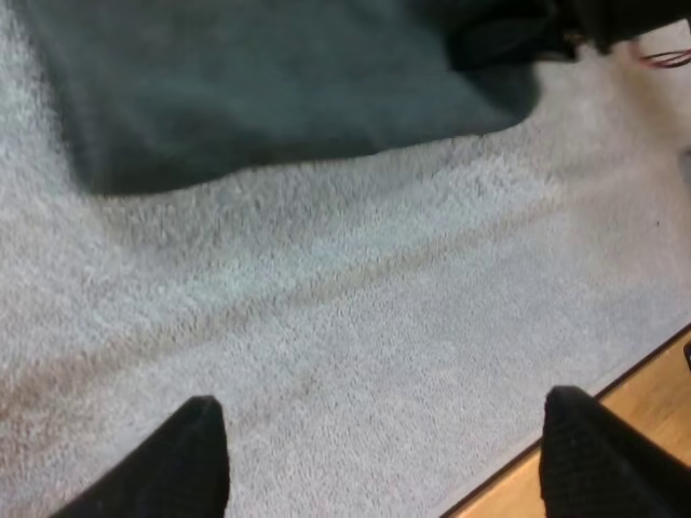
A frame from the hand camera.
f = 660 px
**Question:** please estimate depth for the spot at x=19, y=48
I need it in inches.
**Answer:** 10.9

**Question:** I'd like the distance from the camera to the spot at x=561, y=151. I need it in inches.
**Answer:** 18.3

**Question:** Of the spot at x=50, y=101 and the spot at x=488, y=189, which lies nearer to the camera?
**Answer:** spot at x=50, y=101

